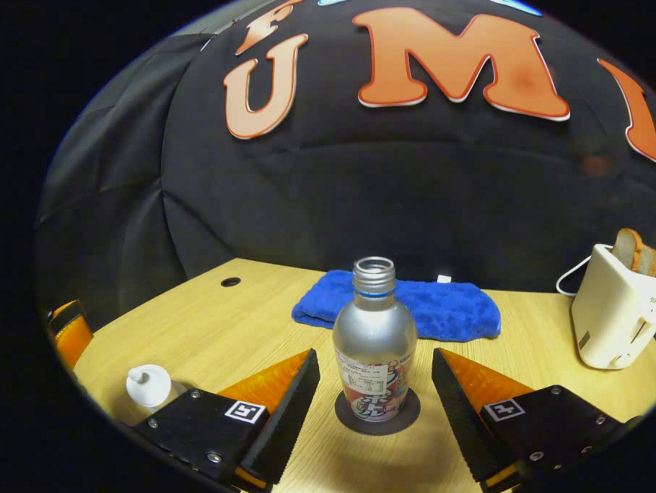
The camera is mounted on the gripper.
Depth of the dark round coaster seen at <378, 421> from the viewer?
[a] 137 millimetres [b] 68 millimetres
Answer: [a] 137 millimetres
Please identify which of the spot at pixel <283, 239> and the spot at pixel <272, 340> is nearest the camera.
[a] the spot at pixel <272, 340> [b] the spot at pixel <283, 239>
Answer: [a] the spot at pixel <272, 340>
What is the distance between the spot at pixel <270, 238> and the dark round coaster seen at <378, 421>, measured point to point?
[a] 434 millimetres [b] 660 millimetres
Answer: [a] 434 millimetres
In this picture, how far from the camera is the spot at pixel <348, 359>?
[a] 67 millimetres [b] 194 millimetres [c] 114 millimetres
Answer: [c] 114 millimetres
